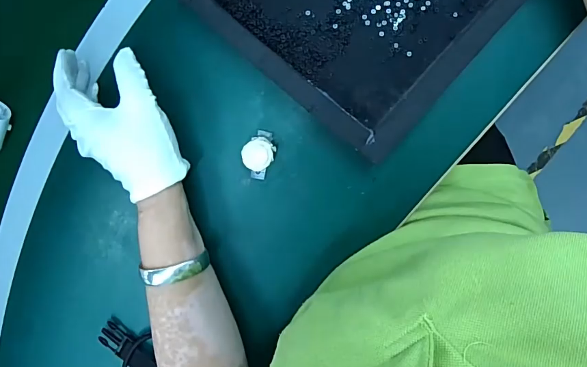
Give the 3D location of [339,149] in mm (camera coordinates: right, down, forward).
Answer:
(38, -28, 341)

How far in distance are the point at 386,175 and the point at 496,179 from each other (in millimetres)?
173

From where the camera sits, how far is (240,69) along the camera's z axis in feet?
1.05

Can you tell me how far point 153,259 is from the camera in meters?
0.33

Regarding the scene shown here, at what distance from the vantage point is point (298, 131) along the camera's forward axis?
341 millimetres

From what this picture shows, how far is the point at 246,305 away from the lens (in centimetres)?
38.3

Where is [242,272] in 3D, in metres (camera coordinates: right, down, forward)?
(-0.048, 0.079, 0.378)

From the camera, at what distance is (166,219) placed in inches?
12.49

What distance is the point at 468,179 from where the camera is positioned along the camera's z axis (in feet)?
1.42

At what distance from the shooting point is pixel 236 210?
1.195 feet

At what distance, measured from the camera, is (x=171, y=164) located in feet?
1.02

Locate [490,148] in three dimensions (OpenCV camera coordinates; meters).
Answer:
(0.240, -0.046, 0.476)

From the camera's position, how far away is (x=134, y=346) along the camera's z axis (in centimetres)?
39.7
